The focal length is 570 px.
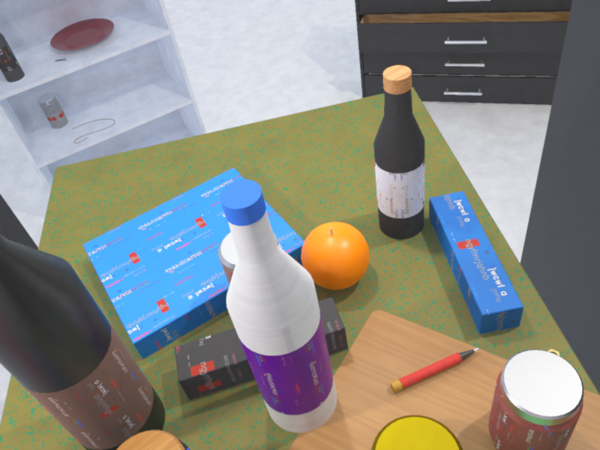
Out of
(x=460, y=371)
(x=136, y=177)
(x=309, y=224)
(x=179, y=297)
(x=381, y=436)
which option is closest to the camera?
(x=381, y=436)

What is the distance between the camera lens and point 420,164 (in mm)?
670

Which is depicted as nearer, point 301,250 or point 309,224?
point 301,250

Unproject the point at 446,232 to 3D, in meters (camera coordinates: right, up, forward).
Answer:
(0.180, -0.010, 0.696)

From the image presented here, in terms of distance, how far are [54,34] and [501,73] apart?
1.708 metres

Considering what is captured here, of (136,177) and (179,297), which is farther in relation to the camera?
(136,177)

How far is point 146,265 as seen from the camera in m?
0.735

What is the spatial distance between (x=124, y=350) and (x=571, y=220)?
0.914 meters

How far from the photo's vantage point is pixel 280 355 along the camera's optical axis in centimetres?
47.9

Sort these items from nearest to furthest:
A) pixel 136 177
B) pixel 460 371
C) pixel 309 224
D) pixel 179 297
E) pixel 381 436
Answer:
pixel 381 436, pixel 460 371, pixel 179 297, pixel 309 224, pixel 136 177

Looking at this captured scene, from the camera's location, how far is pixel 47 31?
6.783 feet

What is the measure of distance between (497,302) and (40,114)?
209.4cm

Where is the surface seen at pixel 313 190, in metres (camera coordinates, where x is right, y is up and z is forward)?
(0.019, 0.052, 0.842)

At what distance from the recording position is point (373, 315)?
0.672m

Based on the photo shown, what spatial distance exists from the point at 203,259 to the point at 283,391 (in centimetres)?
25.7

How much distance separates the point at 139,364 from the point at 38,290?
270mm

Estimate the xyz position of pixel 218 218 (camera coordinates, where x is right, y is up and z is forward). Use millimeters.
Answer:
(-111, 9, 778)

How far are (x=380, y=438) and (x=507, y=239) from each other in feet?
4.760

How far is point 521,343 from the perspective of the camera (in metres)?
0.619

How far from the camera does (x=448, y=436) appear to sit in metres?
0.525

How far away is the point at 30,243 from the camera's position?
1668mm

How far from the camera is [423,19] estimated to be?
7.516 feet
